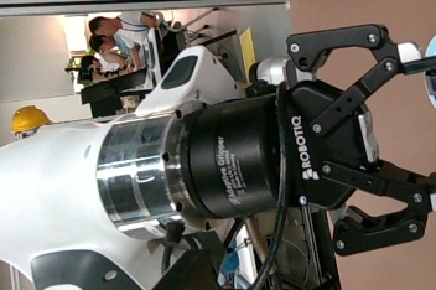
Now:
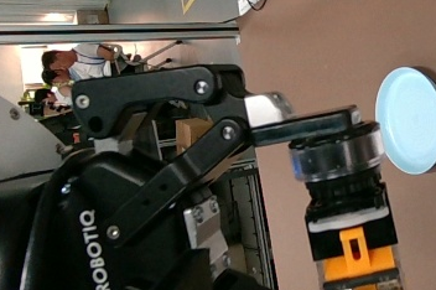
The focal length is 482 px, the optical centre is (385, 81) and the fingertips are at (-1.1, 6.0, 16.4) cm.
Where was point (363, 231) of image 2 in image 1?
out of view
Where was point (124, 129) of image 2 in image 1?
[314, 66]
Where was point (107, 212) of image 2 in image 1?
[308, 117]
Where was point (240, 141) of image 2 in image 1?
[396, 72]
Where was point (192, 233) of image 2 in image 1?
[363, 130]
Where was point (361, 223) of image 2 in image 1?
out of view
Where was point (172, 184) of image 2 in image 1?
[356, 97]
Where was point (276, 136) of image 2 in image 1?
[419, 68]
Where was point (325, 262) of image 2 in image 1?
out of view
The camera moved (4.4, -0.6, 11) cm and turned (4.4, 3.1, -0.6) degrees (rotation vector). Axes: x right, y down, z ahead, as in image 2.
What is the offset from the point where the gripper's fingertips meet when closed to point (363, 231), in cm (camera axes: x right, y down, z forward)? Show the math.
Match in image 1: out of view, so can't triangulate
Depth: about 16.7 cm
Right of the camera = (x - centre x) * depth / focal length = (363 - 385) * 16.7 / 482 = -0.8 cm
Down from the camera = (y - centre y) * depth / focal length = (231 - 81) * 16.7 / 482 = 5.2 cm
From the fingertips = (right, down, depth) - fingertips = (-0.8, 5.2, 16.7) - (-1.1, 6.0, 16.4) = (0.3, -0.8, 0.3) cm
Between the fingers? yes
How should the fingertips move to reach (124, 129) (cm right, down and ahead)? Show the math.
Match in image 1: (314, 66)
Lens distortion: small
Without the rotation = (314, 66) rotated by (-4.4, -3.1, 0.6) degrees = (287, 102)
Disparity in x = 287 - 124 = 163 px
Pixels from centre = 287 - 385 = -98 px
Depth = (focal length * move right - pixels from centre * move ahead) / disparity = (482 * 4.4 - (-98) * 11) / 163 = (2120.8 - (-1078)) / 163 = 3198.8 / 163 = 19.6 cm
Right of the camera = (x - centre x) * depth / focal length = (124 - 385) * 19.6 / 482 = -10.6 cm
Down from the camera = (y - centre y) * depth / focal length = (129 - 81) * 19.6 / 482 = 2.0 cm
From the fingertips = (right, down, depth) - fingertips = (-10.6, 2.0, 19.6) - (-1.1, 6.0, 16.4) = (-9.5, -4.0, 3.2) cm
Between the fingers? no
